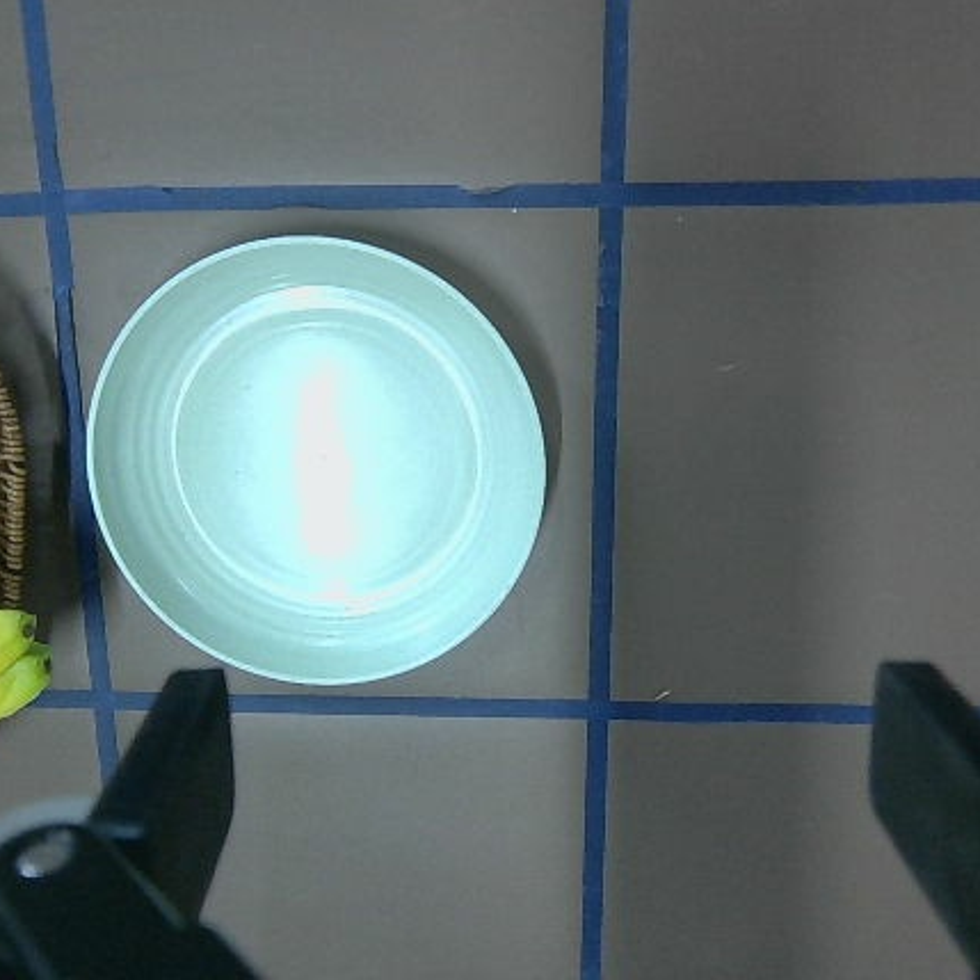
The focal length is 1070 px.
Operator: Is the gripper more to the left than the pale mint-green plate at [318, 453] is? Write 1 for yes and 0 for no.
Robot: 0
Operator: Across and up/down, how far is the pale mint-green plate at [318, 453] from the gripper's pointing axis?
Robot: Shift 0.086 m left and 0.037 m down.
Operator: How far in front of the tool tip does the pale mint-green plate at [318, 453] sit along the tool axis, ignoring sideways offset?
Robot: 0.309 m more.
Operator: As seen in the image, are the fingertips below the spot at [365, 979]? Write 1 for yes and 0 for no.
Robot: 0.
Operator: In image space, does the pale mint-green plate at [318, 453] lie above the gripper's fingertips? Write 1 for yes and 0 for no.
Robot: 1.
